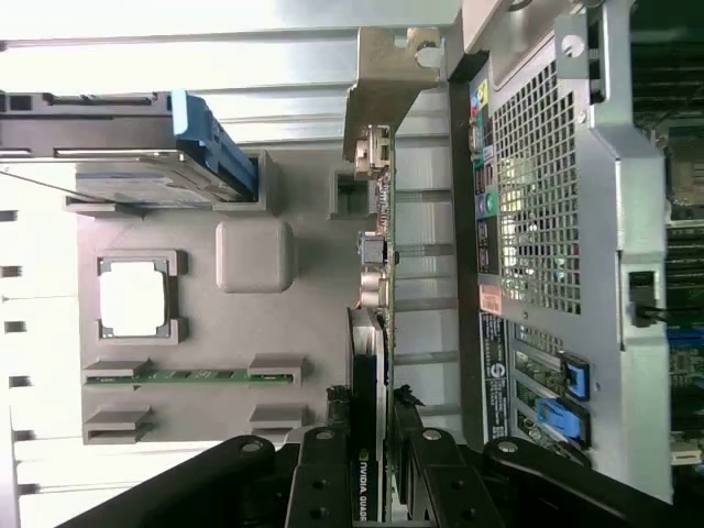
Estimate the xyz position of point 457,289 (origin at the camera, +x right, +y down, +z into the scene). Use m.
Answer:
(0.079, 0.016, 0.324)

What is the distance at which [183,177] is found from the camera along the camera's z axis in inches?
7.89

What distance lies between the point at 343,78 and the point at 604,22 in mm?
186

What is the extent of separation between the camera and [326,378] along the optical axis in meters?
0.321

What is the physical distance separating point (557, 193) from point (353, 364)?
129mm

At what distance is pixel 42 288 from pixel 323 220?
21.5cm

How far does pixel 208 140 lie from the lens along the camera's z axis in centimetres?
17.0

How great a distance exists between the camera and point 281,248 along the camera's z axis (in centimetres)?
17.8

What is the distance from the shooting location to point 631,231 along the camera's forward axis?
0.511ft

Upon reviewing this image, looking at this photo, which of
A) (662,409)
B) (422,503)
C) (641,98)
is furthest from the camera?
(641,98)

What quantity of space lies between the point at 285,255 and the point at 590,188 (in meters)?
0.125

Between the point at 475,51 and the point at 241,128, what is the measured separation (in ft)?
0.551

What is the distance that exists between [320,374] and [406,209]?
138mm

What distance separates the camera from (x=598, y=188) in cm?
16.5

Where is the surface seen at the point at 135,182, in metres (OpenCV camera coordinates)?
(-0.103, -0.042, 0.207)

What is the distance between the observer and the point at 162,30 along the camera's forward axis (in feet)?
1.024

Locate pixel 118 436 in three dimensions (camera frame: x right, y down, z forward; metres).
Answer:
(-0.160, 0.115, 0.294)

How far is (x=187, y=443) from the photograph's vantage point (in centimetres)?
32.0

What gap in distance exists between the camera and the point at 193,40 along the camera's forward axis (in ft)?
1.027

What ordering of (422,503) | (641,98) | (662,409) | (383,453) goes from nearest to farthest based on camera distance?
(422,503) → (383,453) → (662,409) → (641,98)

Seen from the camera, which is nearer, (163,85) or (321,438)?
(321,438)

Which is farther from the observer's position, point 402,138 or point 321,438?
point 402,138

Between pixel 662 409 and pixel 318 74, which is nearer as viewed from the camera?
pixel 662 409
